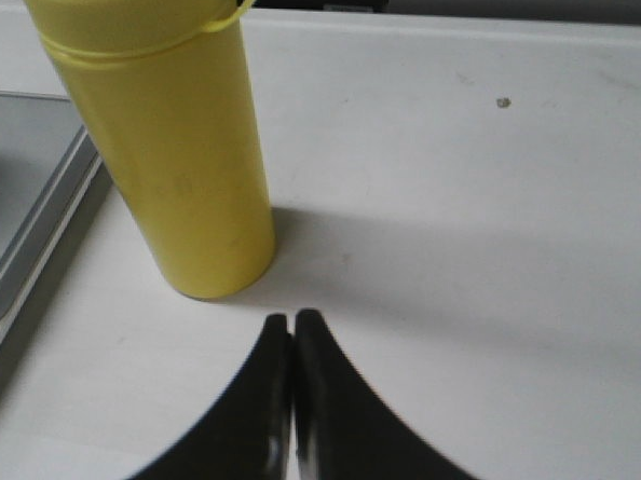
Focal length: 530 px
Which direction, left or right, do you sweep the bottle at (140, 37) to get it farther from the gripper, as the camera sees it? left
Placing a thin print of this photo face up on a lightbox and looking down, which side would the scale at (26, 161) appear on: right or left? left
